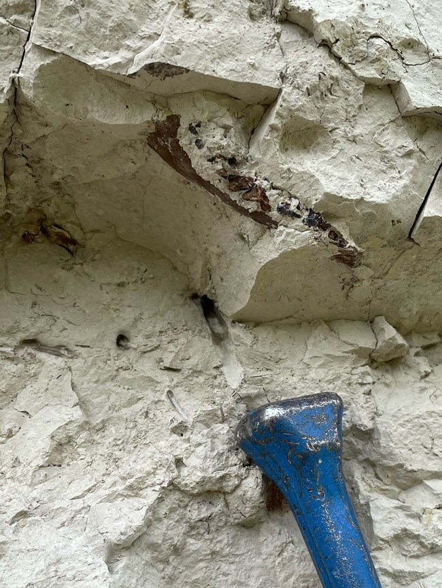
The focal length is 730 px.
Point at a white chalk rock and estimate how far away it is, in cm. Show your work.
Location: (387, 341)
Endpoints: (377, 317), (394, 358)
Size in pixels = √((394 − 377)² + (358 − 317)²) = 44 px
Physical size ≈ 1.9 cm
Depth = focal length × physical size ÷ size in pixels = 730 × 1.9 ÷ 44 = 31.5 cm
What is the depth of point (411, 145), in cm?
28.2
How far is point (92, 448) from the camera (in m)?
0.284
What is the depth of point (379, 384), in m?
0.310
